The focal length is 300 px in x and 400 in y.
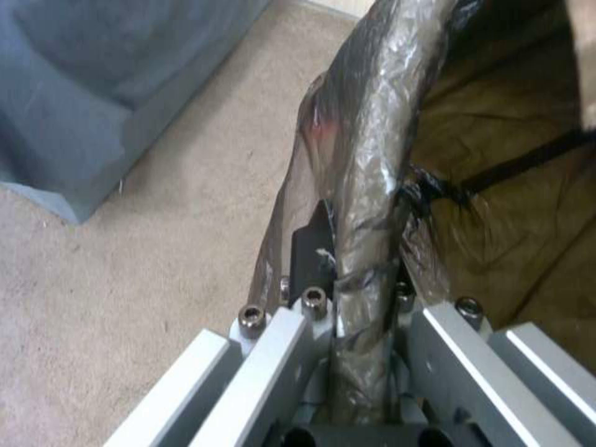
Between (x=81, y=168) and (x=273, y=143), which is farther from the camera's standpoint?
(x=273, y=143)

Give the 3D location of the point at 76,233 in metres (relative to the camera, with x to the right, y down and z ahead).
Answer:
(-0.372, 0.008, 0.507)

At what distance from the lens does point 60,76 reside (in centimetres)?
34.0

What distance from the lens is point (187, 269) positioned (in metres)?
0.494

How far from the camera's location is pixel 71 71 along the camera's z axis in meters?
0.356

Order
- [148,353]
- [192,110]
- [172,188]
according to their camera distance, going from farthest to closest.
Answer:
[192,110], [172,188], [148,353]

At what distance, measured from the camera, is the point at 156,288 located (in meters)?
0.475

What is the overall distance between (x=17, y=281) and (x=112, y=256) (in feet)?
0.428

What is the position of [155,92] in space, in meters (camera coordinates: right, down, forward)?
(-0.237, -0.168, 0.504)

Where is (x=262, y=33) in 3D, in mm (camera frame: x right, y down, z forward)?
(-98, -402, 838)

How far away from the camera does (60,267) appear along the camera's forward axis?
1.560 ft

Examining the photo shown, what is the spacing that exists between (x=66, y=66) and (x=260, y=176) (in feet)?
1.042

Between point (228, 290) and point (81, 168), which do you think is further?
point (228, 290)

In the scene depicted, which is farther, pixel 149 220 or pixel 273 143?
pixel 273 143

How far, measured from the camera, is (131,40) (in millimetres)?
430

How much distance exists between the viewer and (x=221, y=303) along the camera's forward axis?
0.467m

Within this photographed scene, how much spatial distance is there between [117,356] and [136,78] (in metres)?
0.306

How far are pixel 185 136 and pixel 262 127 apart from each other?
0.529 feet

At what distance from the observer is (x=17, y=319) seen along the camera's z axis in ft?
1.418

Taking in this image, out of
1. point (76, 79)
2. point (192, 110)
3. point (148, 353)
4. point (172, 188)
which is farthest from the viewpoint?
point (192, 110)

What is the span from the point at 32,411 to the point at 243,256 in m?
0.307

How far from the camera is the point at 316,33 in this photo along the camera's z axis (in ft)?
2.801

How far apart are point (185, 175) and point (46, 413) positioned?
33.8cm
